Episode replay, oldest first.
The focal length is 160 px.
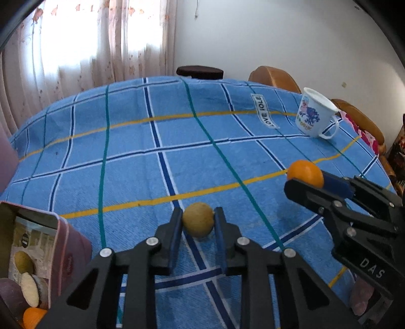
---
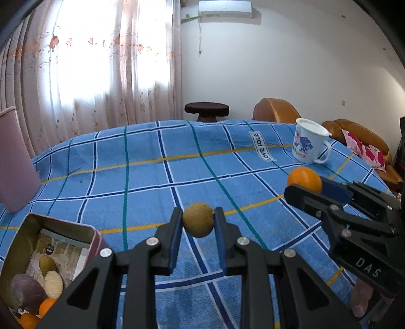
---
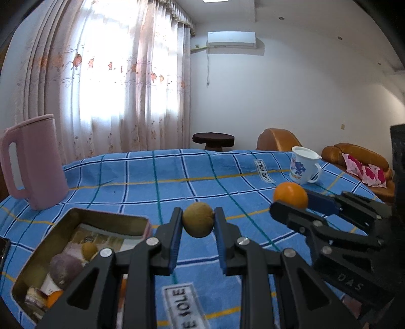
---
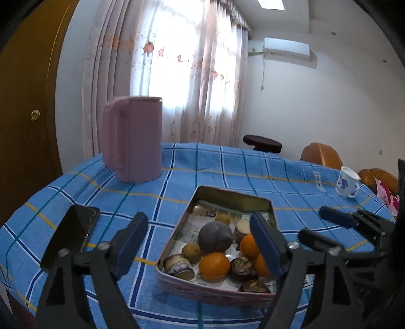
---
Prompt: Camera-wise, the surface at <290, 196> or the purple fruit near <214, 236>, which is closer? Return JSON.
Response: {"estimate": "purple fruit near <214, 236>"}

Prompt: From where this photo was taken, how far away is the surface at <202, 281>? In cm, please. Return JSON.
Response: {"estimate_cm": 16.2}

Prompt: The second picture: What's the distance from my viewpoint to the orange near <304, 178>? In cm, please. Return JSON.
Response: {"estimate_cm": 11.0}

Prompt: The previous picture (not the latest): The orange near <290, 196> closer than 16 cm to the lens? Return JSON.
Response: {"estimate": true}

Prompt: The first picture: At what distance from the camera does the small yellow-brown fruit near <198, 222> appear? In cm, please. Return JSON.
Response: {"estimate_cm": 10.4}

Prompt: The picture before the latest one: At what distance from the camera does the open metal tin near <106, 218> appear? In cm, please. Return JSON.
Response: {"estimate_cm": 19.5}

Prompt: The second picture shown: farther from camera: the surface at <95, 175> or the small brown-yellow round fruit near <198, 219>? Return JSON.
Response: {"estimate": "surface at <95, 175>"}

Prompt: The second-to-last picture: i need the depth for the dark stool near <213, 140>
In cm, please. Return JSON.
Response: {"estimate_cm": 203.8}

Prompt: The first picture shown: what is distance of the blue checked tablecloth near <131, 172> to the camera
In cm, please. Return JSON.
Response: {"estimate_cm": 17.0}

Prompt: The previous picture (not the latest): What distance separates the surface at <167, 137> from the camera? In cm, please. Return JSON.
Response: {"estimate_cm": 205.8}

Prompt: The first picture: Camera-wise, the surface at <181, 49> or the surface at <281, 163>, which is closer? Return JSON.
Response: {"estimate": "surface at <281, 163>"}

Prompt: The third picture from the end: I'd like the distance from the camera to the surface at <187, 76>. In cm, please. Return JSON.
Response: {"estimate_cm": 211.1}

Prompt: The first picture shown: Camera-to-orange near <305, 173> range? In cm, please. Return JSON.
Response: {"estimate_cm": 10.3}

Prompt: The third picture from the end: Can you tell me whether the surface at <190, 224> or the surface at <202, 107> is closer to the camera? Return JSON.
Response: {"estimate": "surface at <190, 224>"}

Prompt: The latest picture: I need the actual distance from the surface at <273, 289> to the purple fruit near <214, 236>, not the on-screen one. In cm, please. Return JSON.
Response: {"estimate_cm": 11.4}

